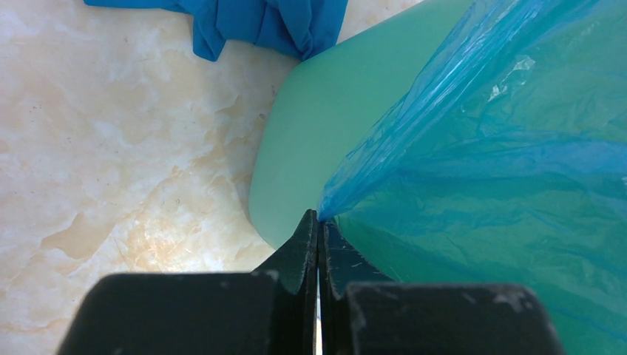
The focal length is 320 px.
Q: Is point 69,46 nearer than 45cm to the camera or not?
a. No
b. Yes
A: b
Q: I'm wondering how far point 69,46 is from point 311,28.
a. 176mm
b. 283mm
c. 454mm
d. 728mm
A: a
